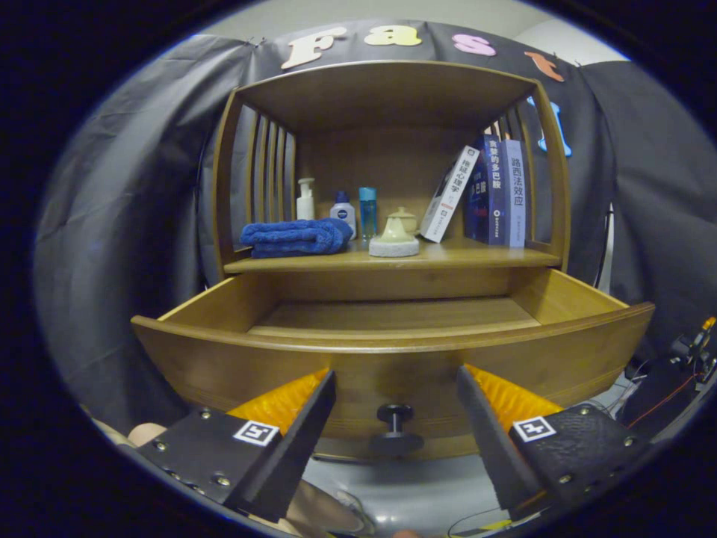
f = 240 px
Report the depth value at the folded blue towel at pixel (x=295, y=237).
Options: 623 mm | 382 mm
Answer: 382 mm
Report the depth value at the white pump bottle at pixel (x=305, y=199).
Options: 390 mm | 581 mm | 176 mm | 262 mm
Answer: 581 mm
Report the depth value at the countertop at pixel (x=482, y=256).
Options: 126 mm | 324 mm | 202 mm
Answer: 324 mm
